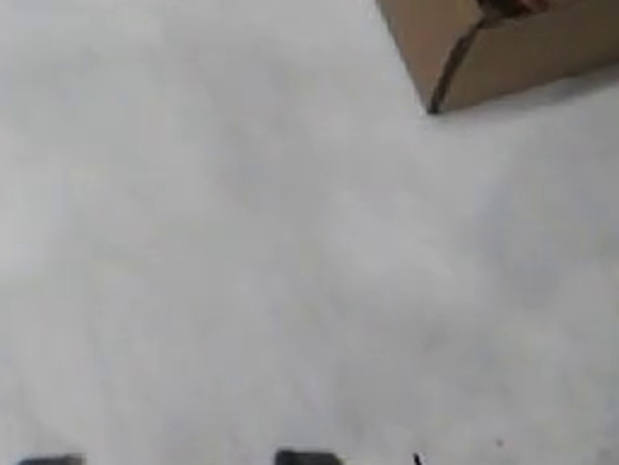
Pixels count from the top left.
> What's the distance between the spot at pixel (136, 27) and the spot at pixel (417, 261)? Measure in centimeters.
roughly 11 centimeters
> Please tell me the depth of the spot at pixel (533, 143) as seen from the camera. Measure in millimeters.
roughly 361 millimeters
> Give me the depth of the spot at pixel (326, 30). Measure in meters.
roughly 0.37 meters
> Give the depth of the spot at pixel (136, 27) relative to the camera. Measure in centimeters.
roughly 36 centimeters
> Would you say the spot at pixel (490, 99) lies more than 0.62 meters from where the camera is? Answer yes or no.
no
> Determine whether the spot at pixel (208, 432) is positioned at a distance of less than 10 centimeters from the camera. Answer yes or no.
no
